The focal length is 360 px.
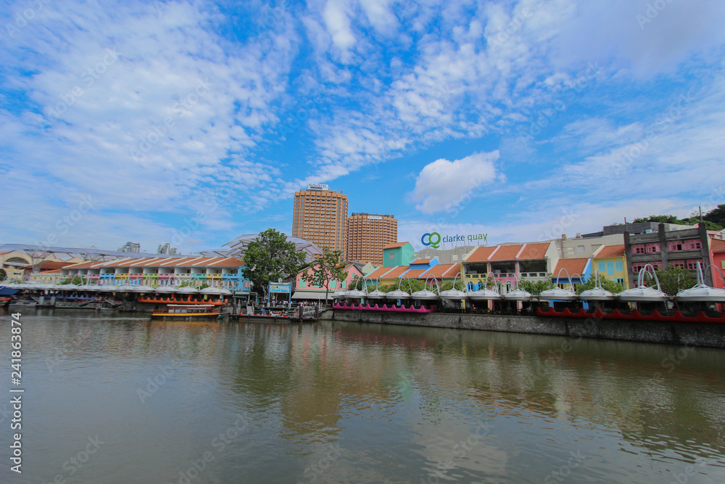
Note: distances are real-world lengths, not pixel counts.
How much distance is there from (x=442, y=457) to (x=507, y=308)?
32307 millimetres

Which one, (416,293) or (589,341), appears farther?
(416,293)

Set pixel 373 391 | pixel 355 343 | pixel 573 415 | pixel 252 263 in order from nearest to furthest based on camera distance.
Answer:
pixel 573 415 → pixel 373 391 → pixel 355 343 → pixel 252 263

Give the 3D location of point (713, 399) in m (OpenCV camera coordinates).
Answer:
(13.20, 5.93, 13.44)

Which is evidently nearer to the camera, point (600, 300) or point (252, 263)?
point (600, 300)

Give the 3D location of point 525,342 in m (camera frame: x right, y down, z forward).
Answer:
(12.82, 7.85, 27.98)

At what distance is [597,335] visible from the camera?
2923 cm

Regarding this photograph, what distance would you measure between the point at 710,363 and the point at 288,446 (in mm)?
24028

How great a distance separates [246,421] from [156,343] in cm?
1702

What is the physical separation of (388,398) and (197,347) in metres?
15.0

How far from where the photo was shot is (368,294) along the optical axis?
147 feet

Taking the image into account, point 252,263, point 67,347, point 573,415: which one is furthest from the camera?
point 252,263

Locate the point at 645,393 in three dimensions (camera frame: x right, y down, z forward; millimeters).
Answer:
(11122, 5953, 14016)

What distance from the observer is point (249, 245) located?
4994cm

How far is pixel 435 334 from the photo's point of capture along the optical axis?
110ft

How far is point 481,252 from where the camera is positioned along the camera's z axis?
4484cm

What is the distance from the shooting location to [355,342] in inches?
1077

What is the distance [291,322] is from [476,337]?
2173cm

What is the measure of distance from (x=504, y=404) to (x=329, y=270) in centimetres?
3924

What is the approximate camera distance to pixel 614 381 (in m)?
15.8

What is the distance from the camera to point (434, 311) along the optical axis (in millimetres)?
40406

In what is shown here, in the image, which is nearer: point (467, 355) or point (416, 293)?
point (467, 355)

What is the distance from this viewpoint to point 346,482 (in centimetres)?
746
